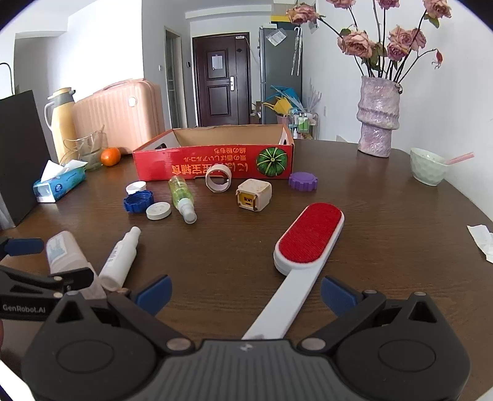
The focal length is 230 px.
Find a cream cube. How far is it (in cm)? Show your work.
Pixel: (254, 195)
Edge pixels: (235, 191), (270, 199)
Apparent size = √((270 - 235)² + (199 - 191)²) = 36 px
Real size ≈ 5.6 cm
Depth = focal length × real size / apparent size = 230 × 5.6 / 36 = 35.8 cm
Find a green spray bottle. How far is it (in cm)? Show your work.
Pixel: (180, 191)
Edge pixels: (172, 202), (193, 197)
Apparent size = √((193 - 172)² + (202 - 197)²) = 22 px
Real size ≈ 3.2 cm
Depth = focal length × real size / apparent size = 230 × 3.2 / 22 = 33.5 cm
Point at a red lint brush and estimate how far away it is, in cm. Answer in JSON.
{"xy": [310, 237], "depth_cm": 24.3}
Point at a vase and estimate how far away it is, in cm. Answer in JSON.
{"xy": [377, 120], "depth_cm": 52.4}
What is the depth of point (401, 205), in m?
0.35
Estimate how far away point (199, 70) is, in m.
3.95
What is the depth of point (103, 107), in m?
0.54
